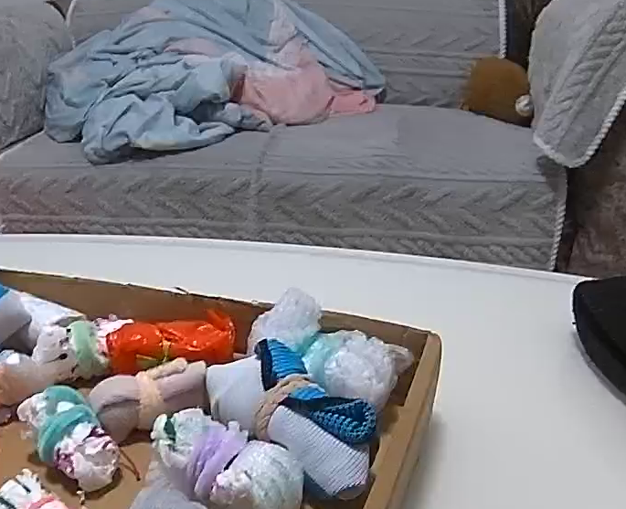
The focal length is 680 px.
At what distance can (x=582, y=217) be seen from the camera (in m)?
1.20

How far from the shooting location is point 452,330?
45.3cm

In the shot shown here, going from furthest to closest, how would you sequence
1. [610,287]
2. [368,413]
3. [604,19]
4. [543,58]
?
1. [543,58]
2. [604,19]
3. [610,287]
4. [368,413]

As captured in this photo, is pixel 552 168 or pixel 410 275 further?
pixel 552 168

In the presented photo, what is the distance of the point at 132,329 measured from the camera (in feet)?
1.18

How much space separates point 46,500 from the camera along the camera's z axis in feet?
0.80

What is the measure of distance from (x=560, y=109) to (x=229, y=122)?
657mm

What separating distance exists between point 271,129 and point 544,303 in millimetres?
1004

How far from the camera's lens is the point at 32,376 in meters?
0.34

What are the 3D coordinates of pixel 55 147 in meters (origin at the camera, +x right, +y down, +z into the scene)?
(-0.545, -0.250, 1.394)

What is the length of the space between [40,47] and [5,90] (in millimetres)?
213

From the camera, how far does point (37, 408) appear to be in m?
0.29

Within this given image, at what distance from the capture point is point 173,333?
1.182 feet

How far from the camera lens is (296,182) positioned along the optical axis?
1.25 meters

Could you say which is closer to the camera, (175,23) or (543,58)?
(543,58)

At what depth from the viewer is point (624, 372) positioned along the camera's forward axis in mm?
379

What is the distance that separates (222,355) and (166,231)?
0.98m

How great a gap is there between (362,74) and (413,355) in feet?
4.59

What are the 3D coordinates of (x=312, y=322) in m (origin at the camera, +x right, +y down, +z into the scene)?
(0.000, 0.034, 0.346)

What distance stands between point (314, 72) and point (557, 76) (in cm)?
61.3

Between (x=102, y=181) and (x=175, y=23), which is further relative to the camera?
(x=175, y=23)

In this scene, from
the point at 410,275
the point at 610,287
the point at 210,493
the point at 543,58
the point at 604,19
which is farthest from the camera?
the point at 543,58

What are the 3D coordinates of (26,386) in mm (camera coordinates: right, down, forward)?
(-152, 67, 335)
